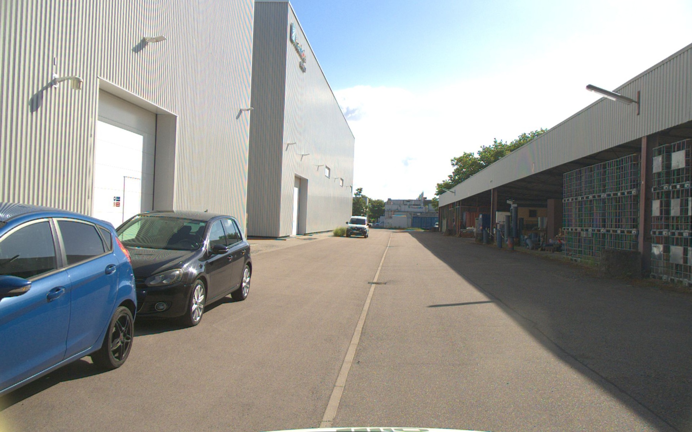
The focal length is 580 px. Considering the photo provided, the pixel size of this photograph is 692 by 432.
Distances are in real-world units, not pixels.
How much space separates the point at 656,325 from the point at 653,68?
10.1 meters

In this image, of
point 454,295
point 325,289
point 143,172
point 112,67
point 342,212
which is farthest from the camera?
point 342,212

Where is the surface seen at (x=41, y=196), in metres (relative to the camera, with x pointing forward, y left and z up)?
(11.86, 6.32, 0.31)

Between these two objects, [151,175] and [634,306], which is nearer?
[634,306]

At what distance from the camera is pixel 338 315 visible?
972 cm

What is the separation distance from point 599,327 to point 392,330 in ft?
9.78

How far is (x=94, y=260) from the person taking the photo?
5293mm

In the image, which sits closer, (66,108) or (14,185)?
(14,185)

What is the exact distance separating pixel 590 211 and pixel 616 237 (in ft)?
4.11

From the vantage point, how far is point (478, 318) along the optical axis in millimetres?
9268

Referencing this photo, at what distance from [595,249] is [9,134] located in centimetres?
1820

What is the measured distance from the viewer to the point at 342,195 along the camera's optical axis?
7903 centimetres

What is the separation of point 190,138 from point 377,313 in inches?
492

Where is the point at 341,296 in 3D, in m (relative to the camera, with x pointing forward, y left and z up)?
(12.18, 0.21, -1.67)

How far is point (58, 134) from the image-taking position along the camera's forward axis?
12347mm

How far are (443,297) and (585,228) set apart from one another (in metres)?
12.3

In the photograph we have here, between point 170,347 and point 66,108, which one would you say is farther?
point 66,108

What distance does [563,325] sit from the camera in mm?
8490

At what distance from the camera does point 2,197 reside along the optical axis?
1067 cm

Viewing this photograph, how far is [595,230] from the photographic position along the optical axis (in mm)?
20683

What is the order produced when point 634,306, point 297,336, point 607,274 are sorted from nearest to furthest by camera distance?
point 297,336, point 634,306, point 607,274

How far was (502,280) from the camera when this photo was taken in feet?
49.5

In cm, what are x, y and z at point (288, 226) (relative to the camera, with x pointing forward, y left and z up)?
(3922, 429, -93)
